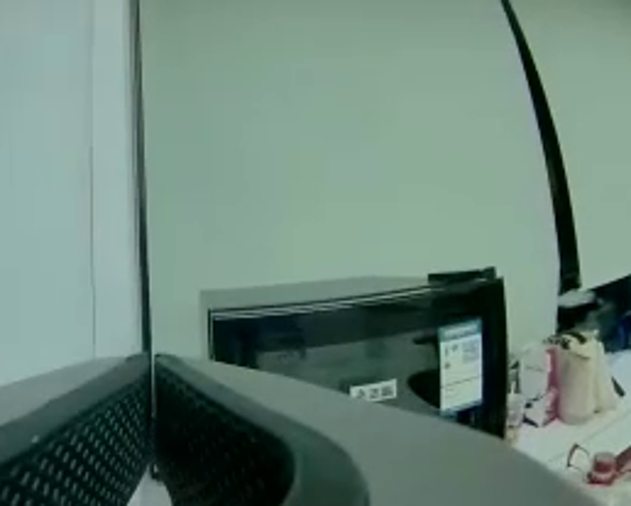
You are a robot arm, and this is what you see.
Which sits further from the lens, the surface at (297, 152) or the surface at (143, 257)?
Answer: The surface at (297, 152).
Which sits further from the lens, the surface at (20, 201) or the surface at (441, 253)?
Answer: The surface at (441, 253).
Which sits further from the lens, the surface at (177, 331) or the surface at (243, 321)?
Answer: The surface at (177, 331).
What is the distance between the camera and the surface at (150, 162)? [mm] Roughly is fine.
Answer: About 1060 millimeters.
